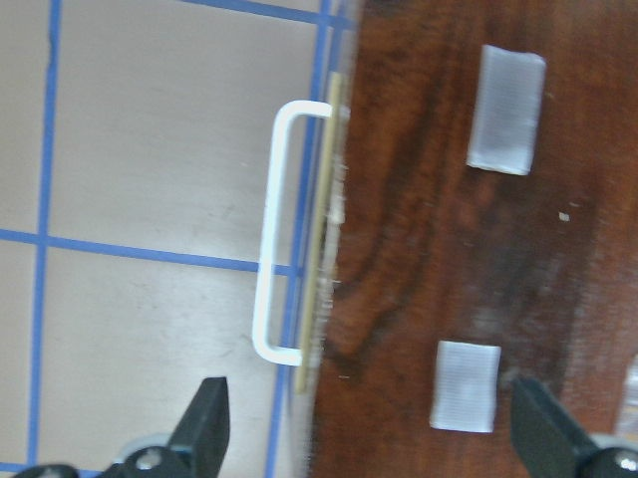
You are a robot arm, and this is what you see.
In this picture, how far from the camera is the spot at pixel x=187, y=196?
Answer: 17.3 inches
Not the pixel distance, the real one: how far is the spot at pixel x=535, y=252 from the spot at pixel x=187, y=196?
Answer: 12.2 inches
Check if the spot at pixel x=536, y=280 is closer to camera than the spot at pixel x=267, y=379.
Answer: yes
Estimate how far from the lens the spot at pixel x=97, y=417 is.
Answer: 17.9 inches
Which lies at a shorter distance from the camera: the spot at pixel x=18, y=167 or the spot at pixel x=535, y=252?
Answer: the spot at pixel x=535, y=252
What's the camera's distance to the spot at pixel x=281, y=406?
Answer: 18.6 inches
